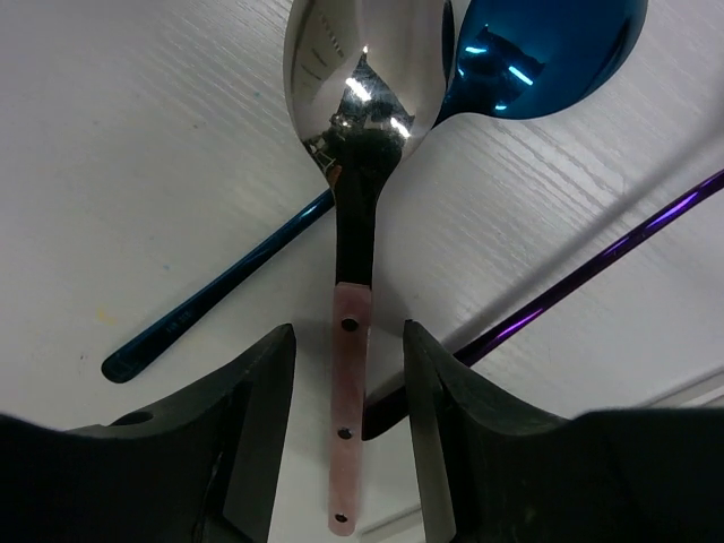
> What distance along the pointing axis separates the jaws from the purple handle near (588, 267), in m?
~0.010 meters
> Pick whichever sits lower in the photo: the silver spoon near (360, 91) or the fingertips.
the fingertips
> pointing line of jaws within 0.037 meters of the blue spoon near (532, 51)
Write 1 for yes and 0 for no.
0
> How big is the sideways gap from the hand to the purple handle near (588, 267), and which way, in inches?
3.0 inches to the right
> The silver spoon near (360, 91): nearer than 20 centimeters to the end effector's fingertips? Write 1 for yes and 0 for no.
1
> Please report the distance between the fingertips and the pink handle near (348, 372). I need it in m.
~0.013 meters
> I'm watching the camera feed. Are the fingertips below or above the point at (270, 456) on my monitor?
above
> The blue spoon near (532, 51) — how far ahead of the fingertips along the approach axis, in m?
~0.033 meters
